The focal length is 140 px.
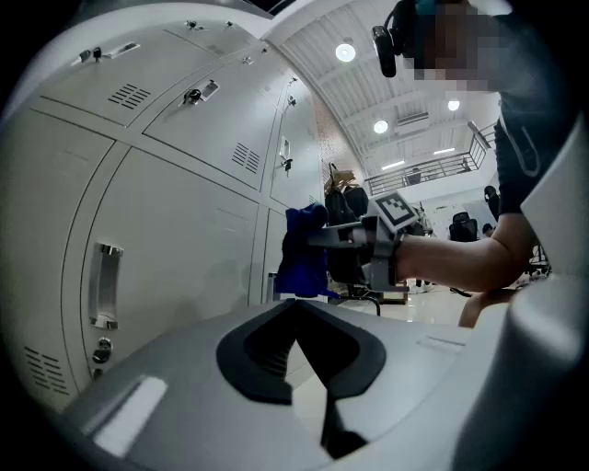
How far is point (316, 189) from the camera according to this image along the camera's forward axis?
0.54m

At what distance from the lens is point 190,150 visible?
19.2cm

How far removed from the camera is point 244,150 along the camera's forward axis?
0.951ft

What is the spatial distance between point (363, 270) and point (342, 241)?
0.177 feet

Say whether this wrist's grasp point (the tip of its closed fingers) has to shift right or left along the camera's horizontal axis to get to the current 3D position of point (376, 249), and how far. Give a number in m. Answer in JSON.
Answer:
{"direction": "right", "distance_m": 0.105}

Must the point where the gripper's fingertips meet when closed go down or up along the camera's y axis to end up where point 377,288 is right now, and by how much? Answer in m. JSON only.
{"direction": "down", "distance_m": 0.023}

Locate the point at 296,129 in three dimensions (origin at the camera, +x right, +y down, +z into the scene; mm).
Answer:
(10, -466, 528)

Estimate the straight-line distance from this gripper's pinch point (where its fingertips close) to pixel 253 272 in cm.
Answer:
17.5

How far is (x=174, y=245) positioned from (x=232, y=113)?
0.34 m

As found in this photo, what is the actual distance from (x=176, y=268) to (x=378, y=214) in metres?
0.30

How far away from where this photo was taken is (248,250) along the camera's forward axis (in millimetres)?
260

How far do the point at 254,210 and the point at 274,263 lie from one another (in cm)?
12.6

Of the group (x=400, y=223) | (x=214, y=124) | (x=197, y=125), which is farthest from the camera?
(x=214, y=124)

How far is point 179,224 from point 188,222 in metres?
0.01

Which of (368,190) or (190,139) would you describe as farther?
(368,190)

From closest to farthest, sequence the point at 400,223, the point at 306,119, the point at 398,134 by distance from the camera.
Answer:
the point at 400,223, the point at 306,119, the point at 398,134

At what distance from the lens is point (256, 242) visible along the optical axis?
0.914 ft

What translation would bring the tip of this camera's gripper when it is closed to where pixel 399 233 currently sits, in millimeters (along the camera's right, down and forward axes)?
(144, -55, 63)

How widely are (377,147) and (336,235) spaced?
517.2 centimetres

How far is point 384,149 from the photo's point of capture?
3645 millimetres

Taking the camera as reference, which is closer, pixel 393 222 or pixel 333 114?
pixel 393 222

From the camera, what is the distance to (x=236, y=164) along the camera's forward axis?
0.884ft

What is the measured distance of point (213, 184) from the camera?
223mm

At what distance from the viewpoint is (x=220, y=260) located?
0.704 feet

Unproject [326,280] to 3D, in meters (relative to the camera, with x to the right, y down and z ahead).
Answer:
(0.052, 0.075, 0.219)

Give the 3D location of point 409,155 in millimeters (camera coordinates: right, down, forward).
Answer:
(3904, -2665, 3520)

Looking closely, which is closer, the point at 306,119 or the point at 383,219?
the point at 383,219
